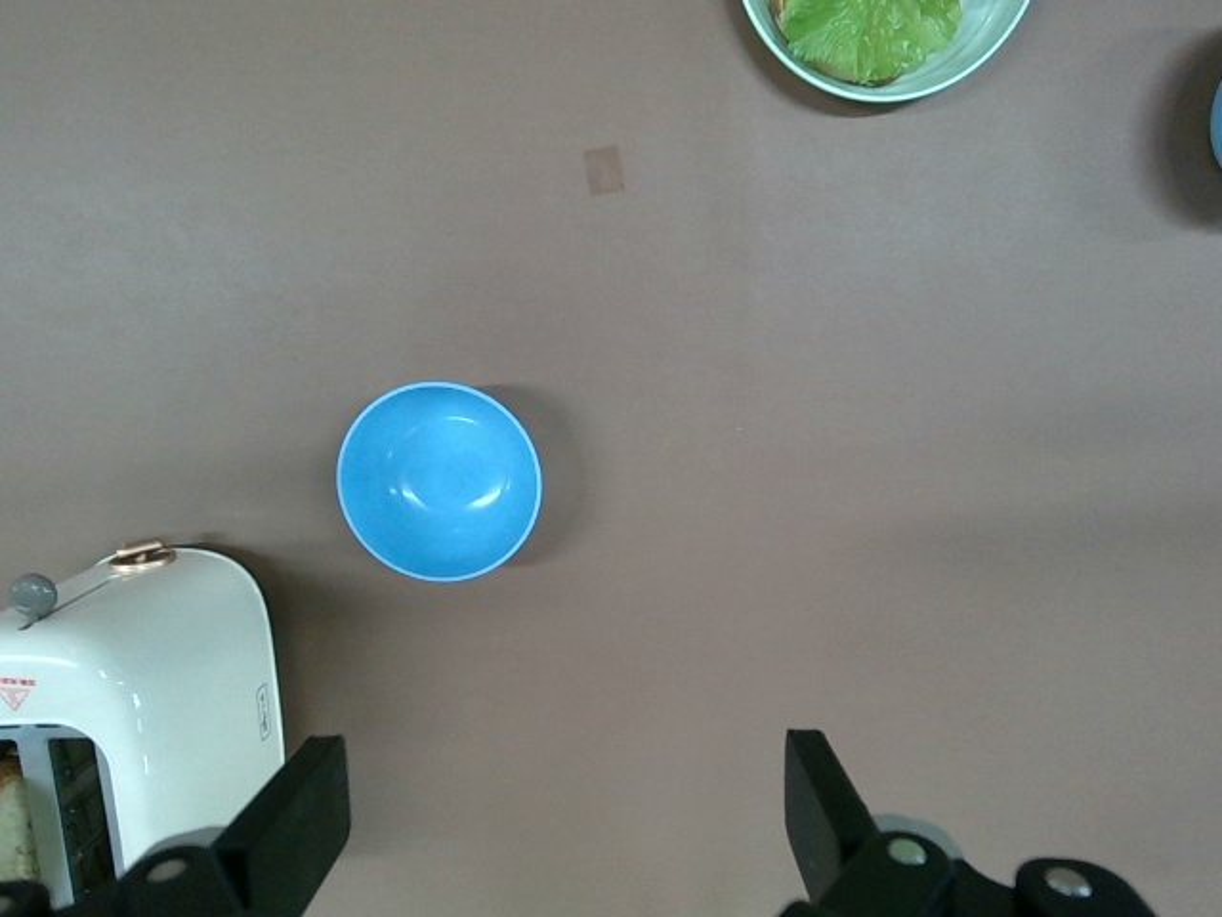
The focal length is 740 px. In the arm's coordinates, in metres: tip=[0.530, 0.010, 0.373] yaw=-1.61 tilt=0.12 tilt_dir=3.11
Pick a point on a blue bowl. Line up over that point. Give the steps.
Blue bowl: pixel (440, 478)
Where the gripper would land: (602, 442)
Offset right in the picture ≈ -0.118 m
Offset up in the picture ≈ -0.024 m
Picture right, in the arm's axes = (cos(yaw), sin(yaw)) = (cos(-1.61), sin(-1.61)) = (-0.039, -0.999)
Picture up, in the arm's axes = (-sin(yaw), cos(yaw)) = (0.999, -0.039)
Move = offset right × picture right + offset up × picture up = -0.118 × (-0.039, -0.999) + (-0.024) × (0.999, -0.039) = (-0.019, 0.119) m
Goal = tip + move = (0.530, 0.010) + (-0.019, 0.119) = (0.511, 0.129) m
Length of the move = √((-0.019)² + 0.119²) = 0.121 m
Lined up before moving (within 0.02 m)? 0.121 ≥ 0.02, so no
